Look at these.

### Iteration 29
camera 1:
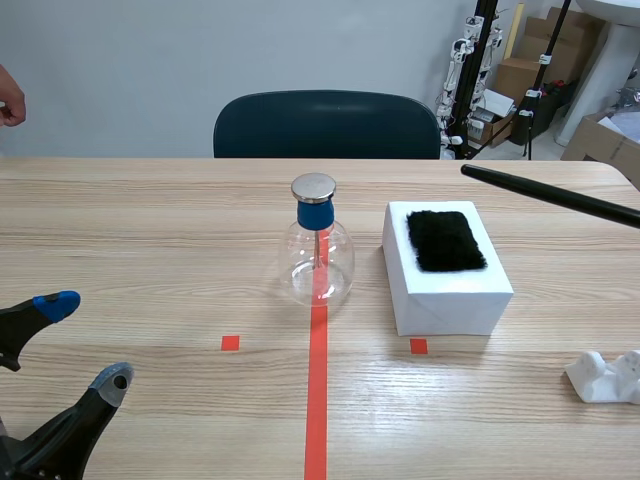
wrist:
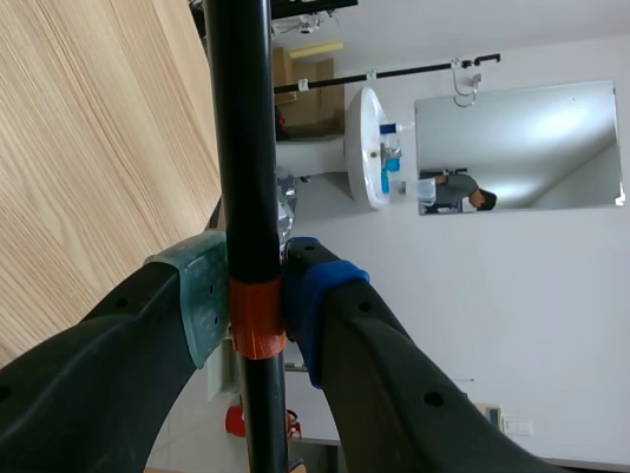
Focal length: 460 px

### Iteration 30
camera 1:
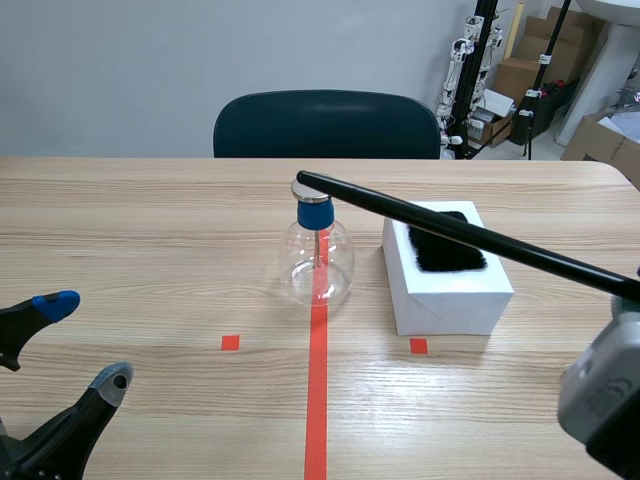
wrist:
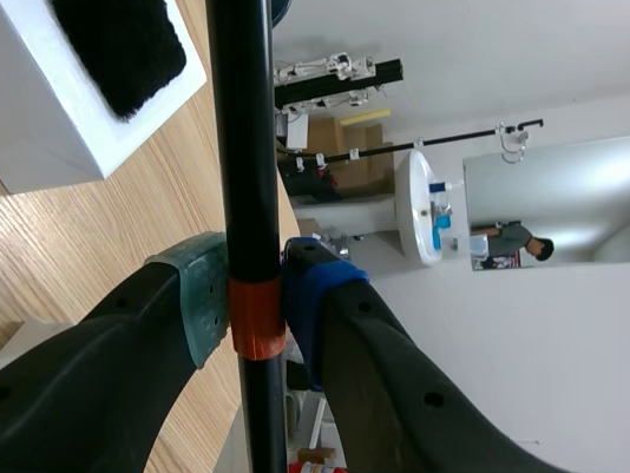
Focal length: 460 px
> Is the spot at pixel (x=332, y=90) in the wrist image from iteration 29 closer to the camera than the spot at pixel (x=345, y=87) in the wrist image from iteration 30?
nope
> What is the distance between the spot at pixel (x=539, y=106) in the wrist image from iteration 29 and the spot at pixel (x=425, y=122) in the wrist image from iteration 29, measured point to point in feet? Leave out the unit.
1.8
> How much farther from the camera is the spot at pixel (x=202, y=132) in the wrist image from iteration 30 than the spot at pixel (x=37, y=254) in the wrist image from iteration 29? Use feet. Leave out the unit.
0.6
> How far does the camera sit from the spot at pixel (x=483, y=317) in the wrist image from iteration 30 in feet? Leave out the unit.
7.6
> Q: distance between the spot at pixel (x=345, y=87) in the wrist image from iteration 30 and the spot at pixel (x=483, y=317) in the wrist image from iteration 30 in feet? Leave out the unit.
4.3
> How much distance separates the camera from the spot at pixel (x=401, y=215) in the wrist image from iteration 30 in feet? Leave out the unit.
7.1
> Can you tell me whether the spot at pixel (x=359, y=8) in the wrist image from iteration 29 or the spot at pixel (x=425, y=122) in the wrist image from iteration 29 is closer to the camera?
spot at pixel (x=359, y=8) in the wrist image from iteration 29
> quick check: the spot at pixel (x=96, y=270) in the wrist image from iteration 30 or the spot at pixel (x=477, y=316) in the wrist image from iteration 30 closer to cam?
spot at pixel (x=96, y=270) in the wrist image from iteration 30
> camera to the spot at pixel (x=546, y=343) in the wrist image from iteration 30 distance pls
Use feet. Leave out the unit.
7.3
